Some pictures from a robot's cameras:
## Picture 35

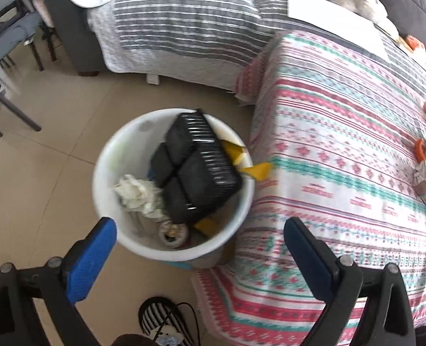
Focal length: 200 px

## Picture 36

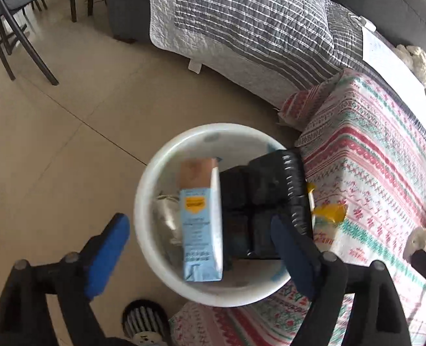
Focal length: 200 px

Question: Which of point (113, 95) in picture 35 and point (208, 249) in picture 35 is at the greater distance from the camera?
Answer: That's point (113, 95) in picture 35.

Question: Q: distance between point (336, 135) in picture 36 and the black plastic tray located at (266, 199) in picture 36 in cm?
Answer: That's roughly 19.2 cm.

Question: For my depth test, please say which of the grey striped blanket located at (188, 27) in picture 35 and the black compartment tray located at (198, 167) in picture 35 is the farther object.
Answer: That's the grey striped blanket.

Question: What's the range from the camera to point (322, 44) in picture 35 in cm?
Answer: About 32.3 cm.

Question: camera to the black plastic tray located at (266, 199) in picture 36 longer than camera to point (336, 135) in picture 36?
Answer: nope

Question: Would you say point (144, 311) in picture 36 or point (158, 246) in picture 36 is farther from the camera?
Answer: Point (144, 311) in picture 36 is more distant.

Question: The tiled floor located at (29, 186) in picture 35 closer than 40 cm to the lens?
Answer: nope

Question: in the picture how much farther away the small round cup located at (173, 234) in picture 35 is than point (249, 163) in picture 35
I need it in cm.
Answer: by 5.3 cm

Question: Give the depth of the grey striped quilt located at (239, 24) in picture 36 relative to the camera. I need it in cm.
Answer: It's 38.9 cm away.

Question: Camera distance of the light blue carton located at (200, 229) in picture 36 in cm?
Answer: Roughly 17.0 cm.

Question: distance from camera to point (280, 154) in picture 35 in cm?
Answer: Point (280, 154) in picture 35 sits about 22.6 cm away.

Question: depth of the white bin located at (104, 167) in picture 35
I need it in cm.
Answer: Looks like 21.6 cm.

